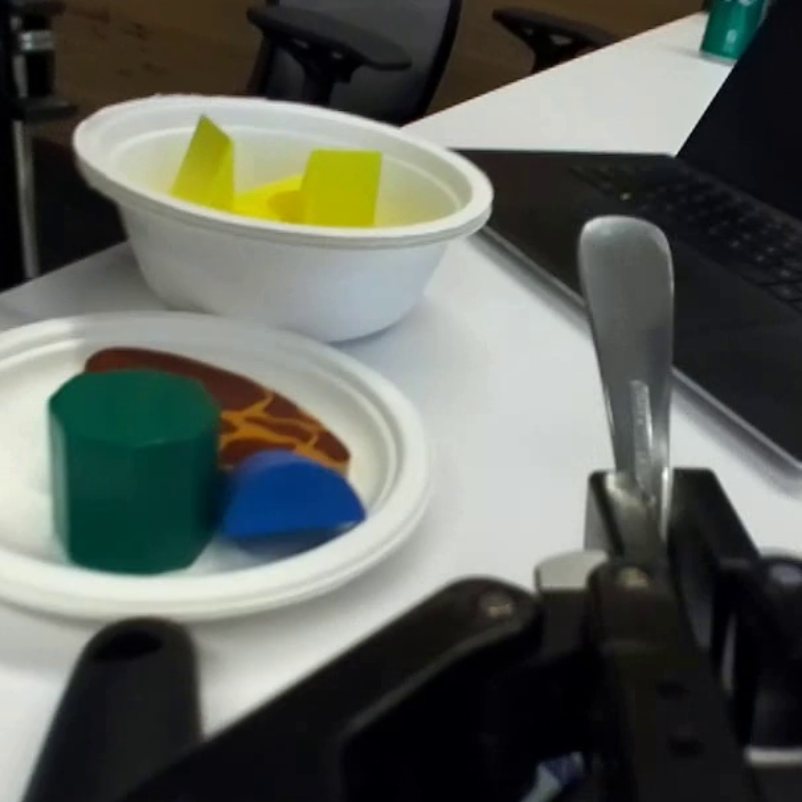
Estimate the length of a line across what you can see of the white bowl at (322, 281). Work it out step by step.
Real span ~ 12.4 cm
Edges: (80, 167), (442, 251)
Span in pixels = sqrt((442 - 80)**2 + (251 - 167)**2) = 372 px
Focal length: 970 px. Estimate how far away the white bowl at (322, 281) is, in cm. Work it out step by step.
Depth = focal length * real span / span in pixels = 970 * 12.4 / 372 = 32.3 cm
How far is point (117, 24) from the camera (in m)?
2.414
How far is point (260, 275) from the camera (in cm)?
32.3
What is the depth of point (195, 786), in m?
0.090
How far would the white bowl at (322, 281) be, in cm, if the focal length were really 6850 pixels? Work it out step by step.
Depth = focal length * real span / span in pixels = 6850 * 12.4 / 372 = 228.3 cm
